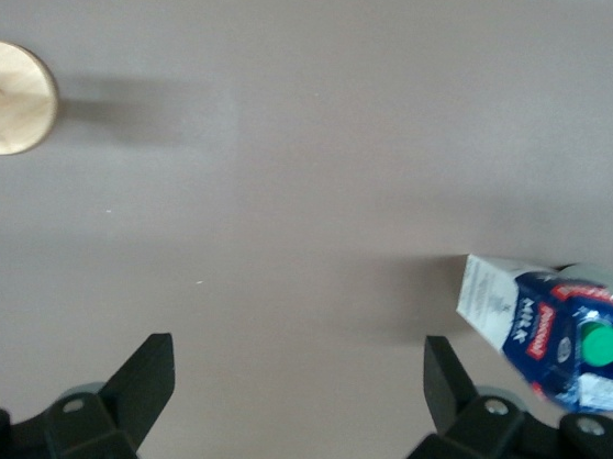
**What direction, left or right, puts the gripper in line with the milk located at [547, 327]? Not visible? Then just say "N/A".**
right

